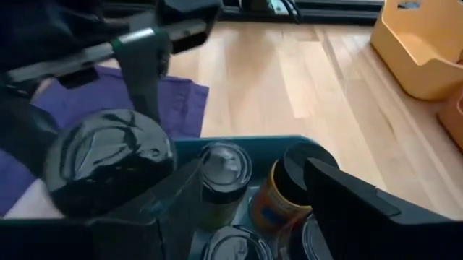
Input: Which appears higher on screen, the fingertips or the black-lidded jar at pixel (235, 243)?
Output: The fingertips
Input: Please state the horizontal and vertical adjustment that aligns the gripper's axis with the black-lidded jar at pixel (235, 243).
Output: Left by 8 mm; down by 57 mm
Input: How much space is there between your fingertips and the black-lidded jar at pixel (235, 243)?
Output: Around 59 mm
